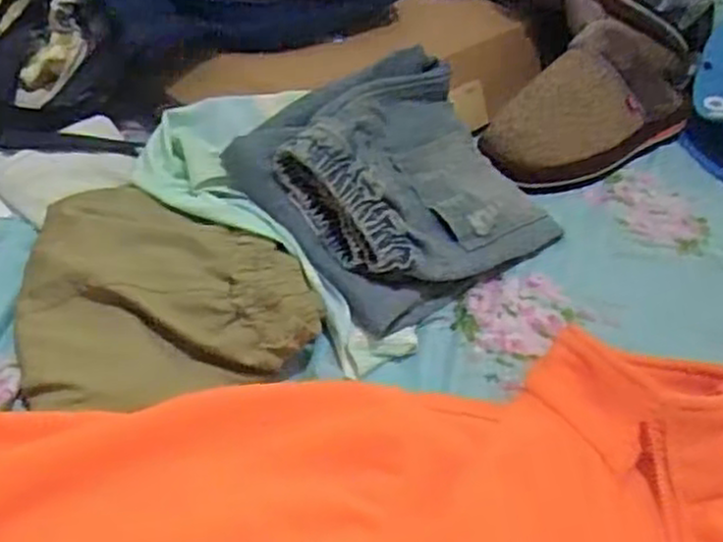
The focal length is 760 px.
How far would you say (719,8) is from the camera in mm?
942

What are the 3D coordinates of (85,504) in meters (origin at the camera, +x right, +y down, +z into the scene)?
(-0.142, 0.120, 0.392)

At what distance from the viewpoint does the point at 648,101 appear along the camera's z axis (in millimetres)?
778

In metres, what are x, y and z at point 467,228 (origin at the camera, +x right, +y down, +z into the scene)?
(0.087, -0.035, 0.629)

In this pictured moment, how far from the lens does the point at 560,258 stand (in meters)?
0.679

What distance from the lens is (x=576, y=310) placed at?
2.040 ft

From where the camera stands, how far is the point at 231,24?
2.323ft

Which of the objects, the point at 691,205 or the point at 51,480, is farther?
the point at 691,205

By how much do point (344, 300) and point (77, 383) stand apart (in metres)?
0.191

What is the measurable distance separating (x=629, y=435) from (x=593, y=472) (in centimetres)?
3.8

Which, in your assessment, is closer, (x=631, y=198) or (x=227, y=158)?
(x=227, y=158)

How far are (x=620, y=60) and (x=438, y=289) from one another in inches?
13.12

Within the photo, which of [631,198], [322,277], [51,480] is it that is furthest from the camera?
[631,198]

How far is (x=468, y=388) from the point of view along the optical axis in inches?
21.61

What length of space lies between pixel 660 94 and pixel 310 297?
1.525 feet

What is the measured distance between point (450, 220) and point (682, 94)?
385 millimetres

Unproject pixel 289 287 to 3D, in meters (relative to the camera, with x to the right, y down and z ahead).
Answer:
(-0.050, 0.011, 0.528)

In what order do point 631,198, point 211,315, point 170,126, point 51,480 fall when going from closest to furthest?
point 51,480 < point 211,315 < point 170,126 < point 631,198

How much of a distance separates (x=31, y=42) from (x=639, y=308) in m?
0.597

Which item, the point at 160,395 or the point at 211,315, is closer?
the point at 160,395

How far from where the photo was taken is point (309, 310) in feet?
1.725

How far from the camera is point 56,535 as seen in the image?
384 millimetres

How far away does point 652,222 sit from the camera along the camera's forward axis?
0.731m
